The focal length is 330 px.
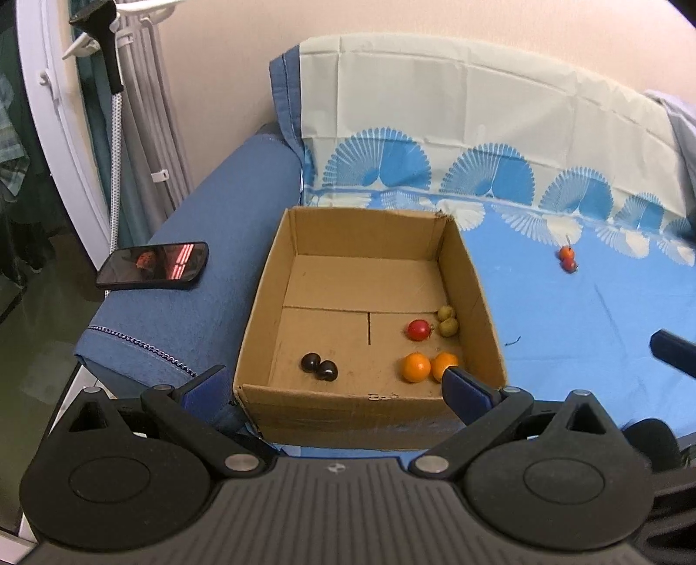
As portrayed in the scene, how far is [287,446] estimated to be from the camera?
0.37m

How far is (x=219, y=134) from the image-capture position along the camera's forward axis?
921mm

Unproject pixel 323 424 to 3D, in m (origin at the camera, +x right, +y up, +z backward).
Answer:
(-0.016, -0.142, -0.322)

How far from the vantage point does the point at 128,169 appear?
0.69 metres

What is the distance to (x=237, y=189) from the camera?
21.15 inches

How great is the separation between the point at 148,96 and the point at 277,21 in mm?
430

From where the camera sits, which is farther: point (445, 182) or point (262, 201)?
point (445, 182)

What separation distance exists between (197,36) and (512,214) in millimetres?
1041

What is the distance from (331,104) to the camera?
2.196 feet

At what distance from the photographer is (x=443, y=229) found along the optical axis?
0.53m

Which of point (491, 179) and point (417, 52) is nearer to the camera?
point (417, 52)

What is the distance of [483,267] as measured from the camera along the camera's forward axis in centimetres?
59.9

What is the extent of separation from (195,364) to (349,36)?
75.0 cm

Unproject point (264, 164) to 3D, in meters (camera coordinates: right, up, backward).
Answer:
(-0.156, 0.264, -0.628)

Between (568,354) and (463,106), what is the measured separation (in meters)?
0.58

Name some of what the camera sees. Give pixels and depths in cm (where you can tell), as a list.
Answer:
- red fruit (419,330): 44.0 cm
- open cardboard box (479,304): 38.2 cm
- black phone (152,266): 35.7 cm
- steamer handle (105,48)

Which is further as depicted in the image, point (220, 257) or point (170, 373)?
point (220, 257)

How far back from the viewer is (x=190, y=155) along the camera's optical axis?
977 mm
